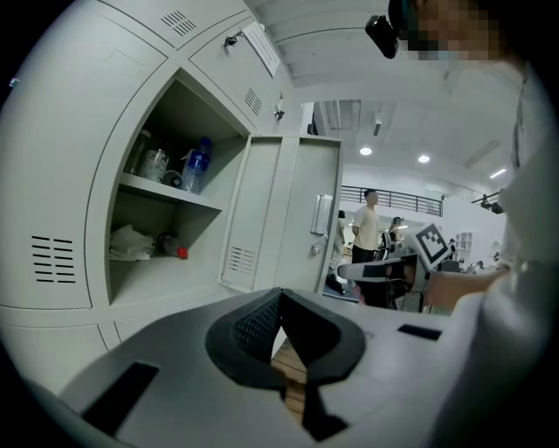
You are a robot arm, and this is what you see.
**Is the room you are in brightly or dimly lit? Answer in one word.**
Brightly

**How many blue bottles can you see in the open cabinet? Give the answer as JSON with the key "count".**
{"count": 1}

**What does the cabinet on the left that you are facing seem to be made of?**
It seems to be made of painted metal.

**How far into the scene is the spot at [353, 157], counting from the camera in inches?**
212.9 in

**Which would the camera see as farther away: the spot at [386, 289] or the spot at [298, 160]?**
the spot at [298, 160]

